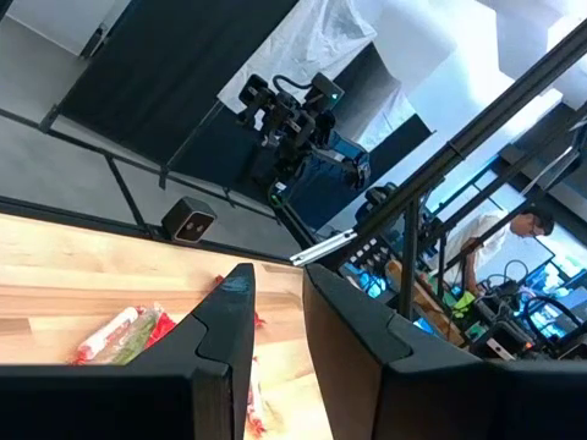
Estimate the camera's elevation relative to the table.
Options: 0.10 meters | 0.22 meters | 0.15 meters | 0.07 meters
0.22 meters
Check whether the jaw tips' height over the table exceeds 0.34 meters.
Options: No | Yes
No
